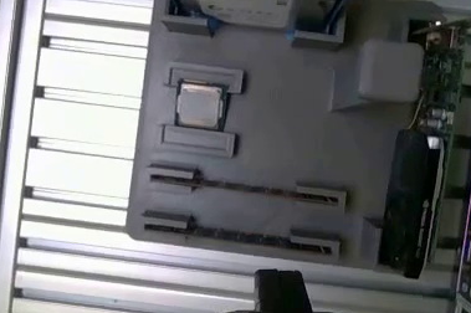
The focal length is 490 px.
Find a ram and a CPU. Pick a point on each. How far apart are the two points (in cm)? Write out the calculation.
Ram: at (250, 189), depth ≈ 36.9 cm
CPU: at (196, 106), depth ≈ 36.3 cm
Gap across the image ≈ 7.3 cm
Depth gap = 36.9 − 36.3 = 0.6 cm
Distance = √(gap across the image² + depth gap²) = √(7.3² + 0.6²) = 7.3 cm
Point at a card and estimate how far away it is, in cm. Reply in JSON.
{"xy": [420, 191], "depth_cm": 29.8}
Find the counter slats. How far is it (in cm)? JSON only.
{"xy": [96, 280], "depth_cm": 38.0}
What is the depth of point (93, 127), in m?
0.38
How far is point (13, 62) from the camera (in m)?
0.38
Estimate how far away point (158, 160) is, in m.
0.37
